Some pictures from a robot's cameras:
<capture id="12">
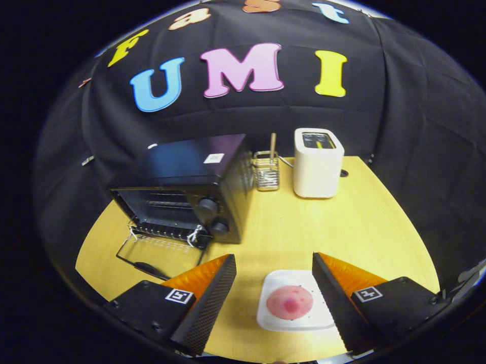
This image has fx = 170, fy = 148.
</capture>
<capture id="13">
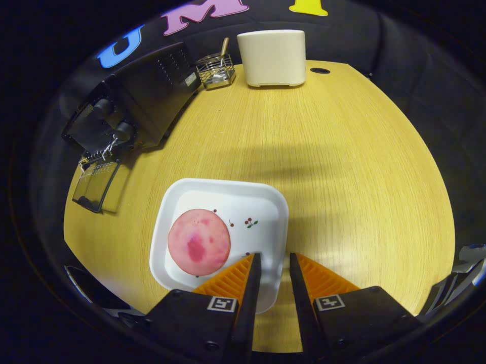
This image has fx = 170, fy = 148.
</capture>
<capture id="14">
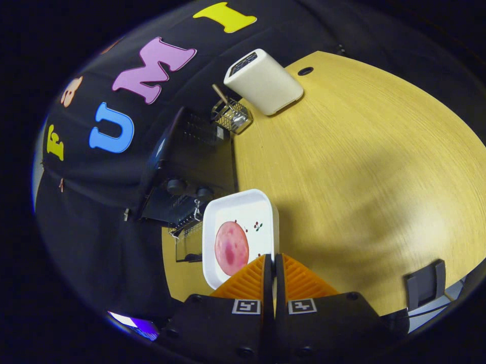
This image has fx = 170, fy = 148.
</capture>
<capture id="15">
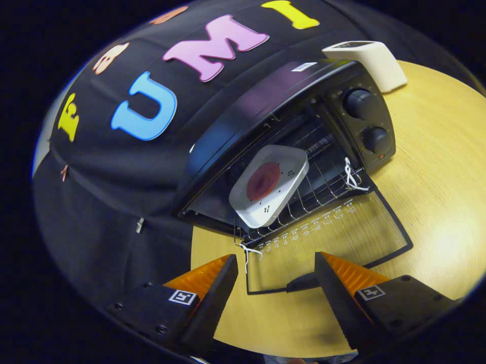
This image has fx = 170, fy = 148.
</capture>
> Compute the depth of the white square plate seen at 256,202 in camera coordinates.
~27.1 cm
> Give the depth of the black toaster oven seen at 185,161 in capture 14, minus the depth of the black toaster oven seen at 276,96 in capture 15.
14.9 cm
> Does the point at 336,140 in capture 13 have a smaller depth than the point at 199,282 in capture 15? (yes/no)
No
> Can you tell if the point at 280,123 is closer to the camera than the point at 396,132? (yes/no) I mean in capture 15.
Yes
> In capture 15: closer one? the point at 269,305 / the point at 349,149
The point at 349,149
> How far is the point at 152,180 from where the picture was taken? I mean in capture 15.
~87.0 cm
